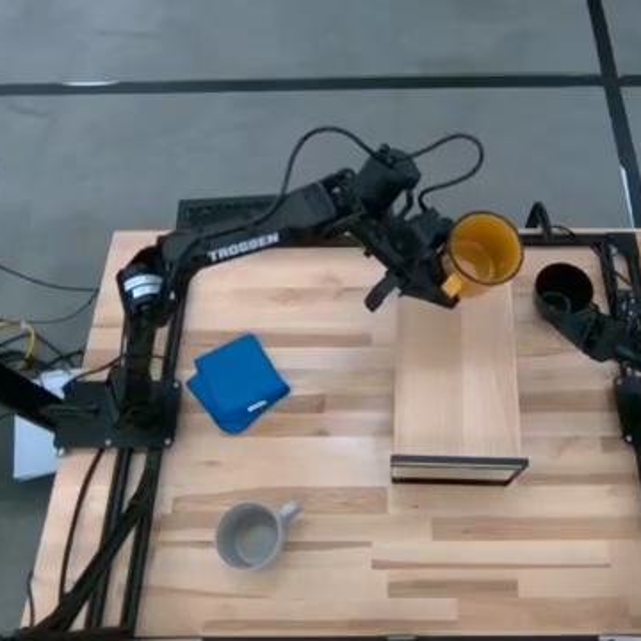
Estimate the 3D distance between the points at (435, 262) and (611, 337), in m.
0.269
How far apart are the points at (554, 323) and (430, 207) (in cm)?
28.4
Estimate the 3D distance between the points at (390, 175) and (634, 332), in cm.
44.1
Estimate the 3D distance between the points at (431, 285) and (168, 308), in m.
0.346
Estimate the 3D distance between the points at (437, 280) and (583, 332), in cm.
24.2
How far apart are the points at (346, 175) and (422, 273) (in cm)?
16.7
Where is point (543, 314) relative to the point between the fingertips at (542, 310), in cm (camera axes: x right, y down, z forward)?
0.1, 0.6, -0.8
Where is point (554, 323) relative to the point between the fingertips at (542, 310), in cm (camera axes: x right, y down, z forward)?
1.5, 2.0, -1.5
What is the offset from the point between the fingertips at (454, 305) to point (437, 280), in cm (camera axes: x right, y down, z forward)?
-2.5, -3.5, 0.2
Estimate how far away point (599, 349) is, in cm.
80.1
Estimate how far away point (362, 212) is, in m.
0.737
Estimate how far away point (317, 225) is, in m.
0.725
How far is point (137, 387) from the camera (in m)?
0.891
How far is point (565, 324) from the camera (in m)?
0.878
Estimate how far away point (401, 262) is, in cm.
77.5
